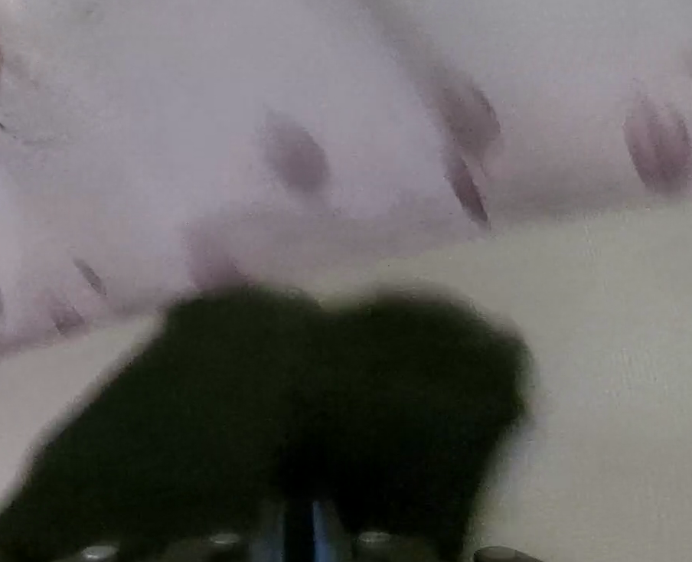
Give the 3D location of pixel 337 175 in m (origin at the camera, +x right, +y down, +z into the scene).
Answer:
(-0.006, -0.090, 0.483)

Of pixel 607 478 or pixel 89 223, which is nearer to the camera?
pixel 607 478

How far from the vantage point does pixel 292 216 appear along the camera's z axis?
1.689 feet

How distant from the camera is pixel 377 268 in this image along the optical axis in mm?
492

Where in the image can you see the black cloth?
[318,400]

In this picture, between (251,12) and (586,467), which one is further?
(251,12)

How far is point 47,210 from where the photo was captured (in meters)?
0.551

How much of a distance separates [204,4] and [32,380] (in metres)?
0.452

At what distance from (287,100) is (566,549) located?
39.0 cm

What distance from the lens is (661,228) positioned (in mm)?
366

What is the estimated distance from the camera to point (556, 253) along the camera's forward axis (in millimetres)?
390

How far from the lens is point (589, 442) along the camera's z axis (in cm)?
23.1

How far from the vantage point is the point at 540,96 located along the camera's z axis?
1.229 ft

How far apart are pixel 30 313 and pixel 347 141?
1.637 feet

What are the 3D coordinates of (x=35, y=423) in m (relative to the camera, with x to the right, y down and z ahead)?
(-0.295, 0.128, 0.475)

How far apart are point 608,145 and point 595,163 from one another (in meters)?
0.018

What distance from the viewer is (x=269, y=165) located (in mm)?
494

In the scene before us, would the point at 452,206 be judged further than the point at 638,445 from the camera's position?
Yes
